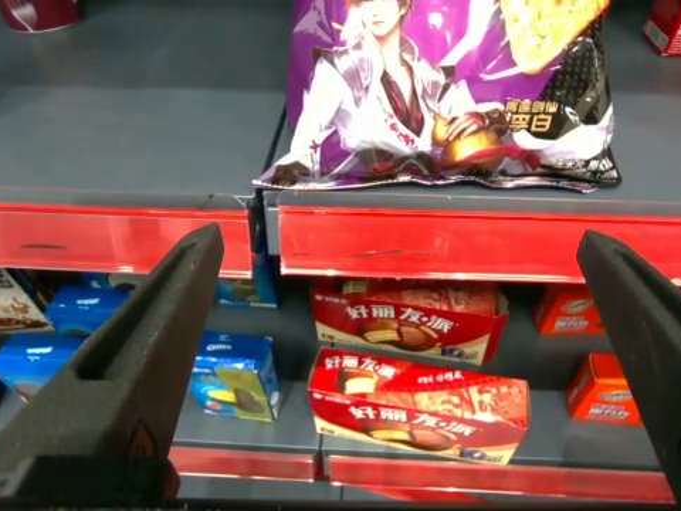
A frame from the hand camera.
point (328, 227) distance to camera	247 mm
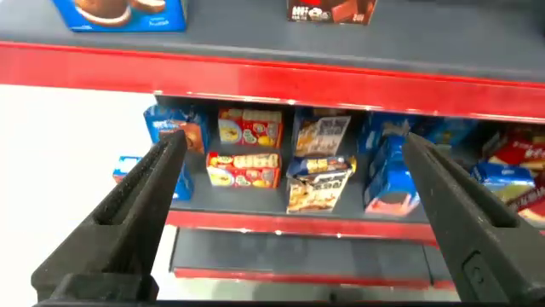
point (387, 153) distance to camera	589 mm
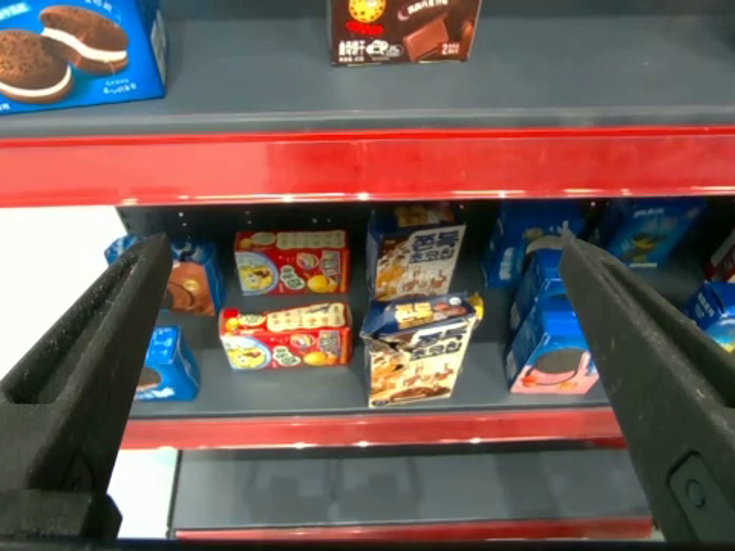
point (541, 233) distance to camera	686 mm
